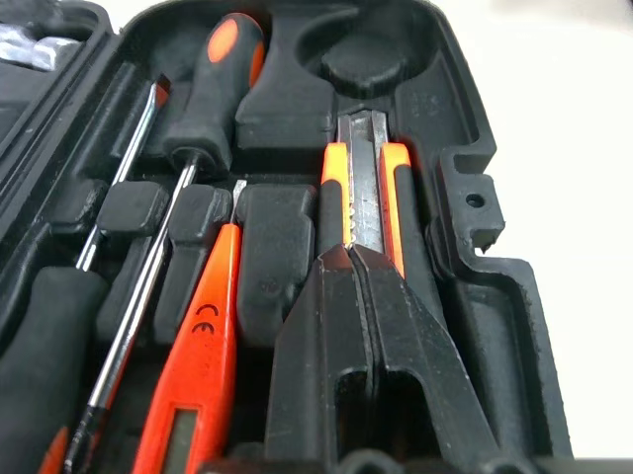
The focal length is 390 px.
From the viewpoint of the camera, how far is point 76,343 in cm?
9.3

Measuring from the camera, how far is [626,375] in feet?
0.322

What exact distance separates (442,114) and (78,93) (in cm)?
12.6

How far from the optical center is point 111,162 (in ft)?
0.431

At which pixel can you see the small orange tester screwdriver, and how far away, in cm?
(197,347), 8.7 cm

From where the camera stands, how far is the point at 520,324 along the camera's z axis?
0.086 meters

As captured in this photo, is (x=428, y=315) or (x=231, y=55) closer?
(x=428, y=315)

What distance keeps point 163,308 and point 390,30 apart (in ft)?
0.461

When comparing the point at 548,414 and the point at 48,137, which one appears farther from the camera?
the point at 48,137

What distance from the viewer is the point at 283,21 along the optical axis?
6.38 inches

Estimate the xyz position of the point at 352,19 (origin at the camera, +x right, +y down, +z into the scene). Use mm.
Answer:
(16, -92, 162)

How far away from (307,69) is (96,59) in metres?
0.081

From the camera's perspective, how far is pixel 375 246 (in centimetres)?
10.5

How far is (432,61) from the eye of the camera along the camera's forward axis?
0.149 meters

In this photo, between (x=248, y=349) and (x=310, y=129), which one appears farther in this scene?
(x=310, y=129)

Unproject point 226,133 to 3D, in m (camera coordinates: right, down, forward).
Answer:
(-0.030, -0.035, 0.131)

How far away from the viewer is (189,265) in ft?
0.340

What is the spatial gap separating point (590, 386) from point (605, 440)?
0.040ft
